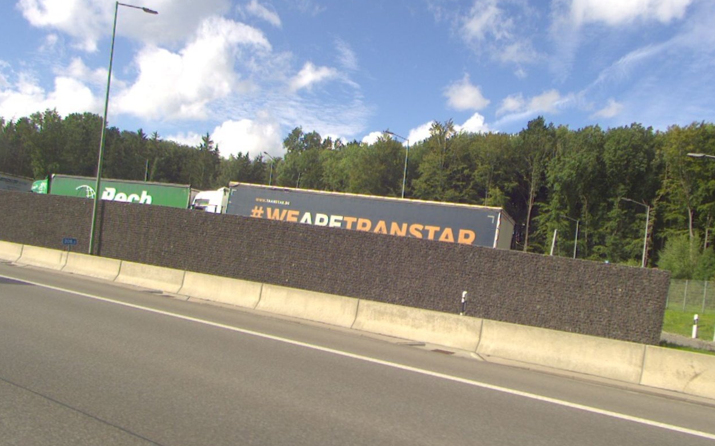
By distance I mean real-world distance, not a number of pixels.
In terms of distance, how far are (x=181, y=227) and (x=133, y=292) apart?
7.63 metres

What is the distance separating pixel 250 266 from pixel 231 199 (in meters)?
5.75

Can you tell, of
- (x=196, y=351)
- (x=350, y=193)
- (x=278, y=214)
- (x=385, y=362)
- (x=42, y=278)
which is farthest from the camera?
(x=278, y=214)

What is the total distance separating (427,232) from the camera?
2323 cm

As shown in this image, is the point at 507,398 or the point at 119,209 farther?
the point at 119,209

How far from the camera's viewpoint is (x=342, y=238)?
21.9 metres

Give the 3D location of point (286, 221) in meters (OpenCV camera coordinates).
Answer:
(-2.84, -0.02, 23.08)

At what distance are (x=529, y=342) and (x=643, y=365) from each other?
7.74ft

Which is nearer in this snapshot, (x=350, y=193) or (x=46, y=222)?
(x=350, y=193)

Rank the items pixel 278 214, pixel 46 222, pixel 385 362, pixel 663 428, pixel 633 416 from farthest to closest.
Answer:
1. pixel 46 222
2. pixel 278 214
3. pixel 385 362
4. pixel 633 416
5. pixel 663 428

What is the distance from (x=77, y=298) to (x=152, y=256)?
12.2 metres

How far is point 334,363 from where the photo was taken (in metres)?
9.24

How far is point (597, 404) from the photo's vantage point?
837 centimetres

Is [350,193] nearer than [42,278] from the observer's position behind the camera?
No

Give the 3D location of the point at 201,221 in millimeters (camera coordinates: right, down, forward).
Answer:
(-6710, -30, 25052)

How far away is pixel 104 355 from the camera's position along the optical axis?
24.8 feet

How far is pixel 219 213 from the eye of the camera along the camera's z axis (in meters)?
24.6

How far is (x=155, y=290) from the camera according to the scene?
19023mm

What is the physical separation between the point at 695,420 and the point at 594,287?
1021 centimetres

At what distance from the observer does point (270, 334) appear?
472 inches

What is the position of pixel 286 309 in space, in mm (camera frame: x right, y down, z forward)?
(-1993, 2395, 16059)

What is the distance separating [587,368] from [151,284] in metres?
14.5

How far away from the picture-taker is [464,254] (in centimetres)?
1989
